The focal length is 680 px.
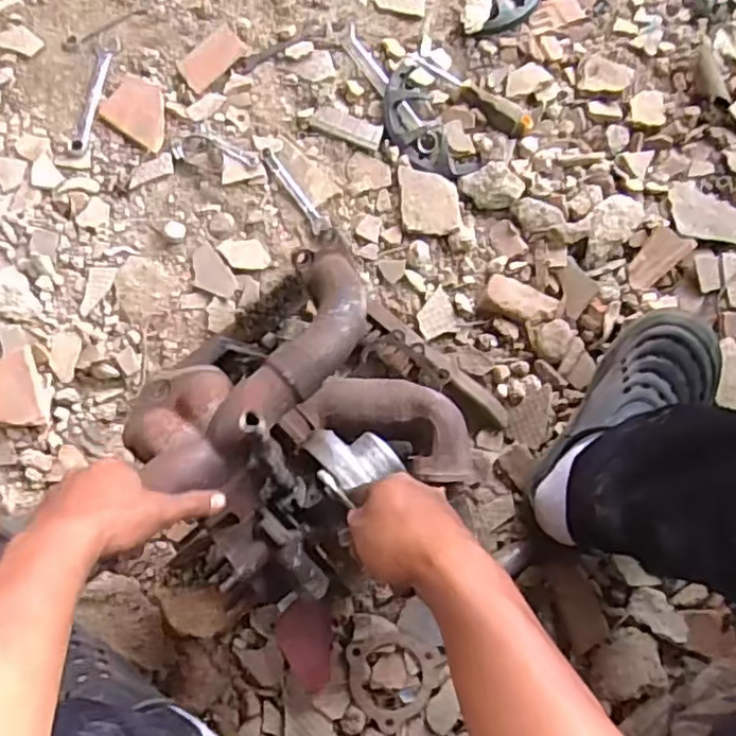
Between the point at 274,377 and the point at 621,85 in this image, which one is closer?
the point at 274,377

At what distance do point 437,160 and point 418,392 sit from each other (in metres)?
0.293

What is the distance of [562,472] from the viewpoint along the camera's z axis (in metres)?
0.655

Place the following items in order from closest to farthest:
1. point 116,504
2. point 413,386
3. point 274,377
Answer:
point 116,504
point 274,377
point 413,386

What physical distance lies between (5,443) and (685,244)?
0.776 m

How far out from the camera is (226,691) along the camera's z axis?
68.8cm

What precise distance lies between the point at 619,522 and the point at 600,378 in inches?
7.38

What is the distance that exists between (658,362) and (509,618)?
39.2 cm

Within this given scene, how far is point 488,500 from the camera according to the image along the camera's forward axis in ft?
2.415

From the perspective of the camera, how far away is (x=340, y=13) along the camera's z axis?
83.7 cm

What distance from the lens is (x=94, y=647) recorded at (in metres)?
0.634

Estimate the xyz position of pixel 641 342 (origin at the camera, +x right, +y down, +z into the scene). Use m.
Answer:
(0.271, -0.026, 0.678)

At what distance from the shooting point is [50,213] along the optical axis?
2.581ft

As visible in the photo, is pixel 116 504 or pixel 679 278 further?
pixel 679 278

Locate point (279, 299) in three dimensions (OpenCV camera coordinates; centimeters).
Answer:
(-9.5, -7.3, 72.9)

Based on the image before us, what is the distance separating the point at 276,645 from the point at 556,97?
0.700m

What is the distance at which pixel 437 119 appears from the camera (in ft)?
2.642

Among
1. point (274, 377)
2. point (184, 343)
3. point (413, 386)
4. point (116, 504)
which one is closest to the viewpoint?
point (116, 504)

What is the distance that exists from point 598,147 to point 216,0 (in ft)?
1.651

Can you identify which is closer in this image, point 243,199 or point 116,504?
point 116,504

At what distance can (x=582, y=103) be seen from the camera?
0.818 meters

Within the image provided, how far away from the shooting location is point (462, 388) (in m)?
0.735

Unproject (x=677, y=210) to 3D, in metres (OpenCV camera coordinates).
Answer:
(0.348, -0.177, 0.768)
